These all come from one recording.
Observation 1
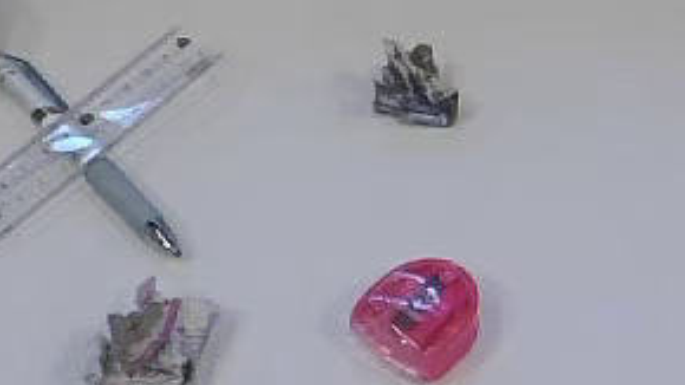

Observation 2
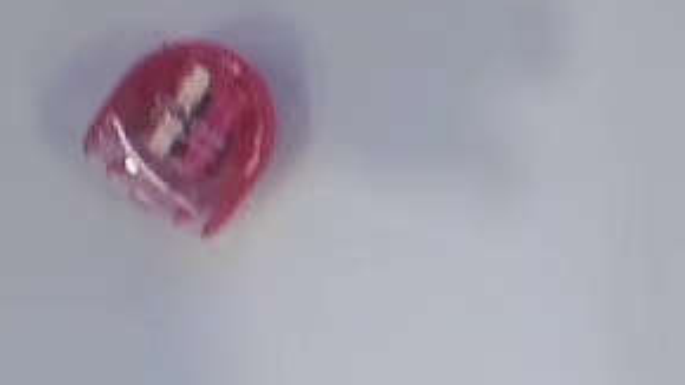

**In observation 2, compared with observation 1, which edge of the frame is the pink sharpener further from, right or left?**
right

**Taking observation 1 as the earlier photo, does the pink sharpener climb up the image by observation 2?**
yes

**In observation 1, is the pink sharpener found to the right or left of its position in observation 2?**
right

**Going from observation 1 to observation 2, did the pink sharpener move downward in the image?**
no

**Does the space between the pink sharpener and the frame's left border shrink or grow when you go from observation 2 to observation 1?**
grow

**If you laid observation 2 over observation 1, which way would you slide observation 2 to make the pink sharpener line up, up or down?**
down

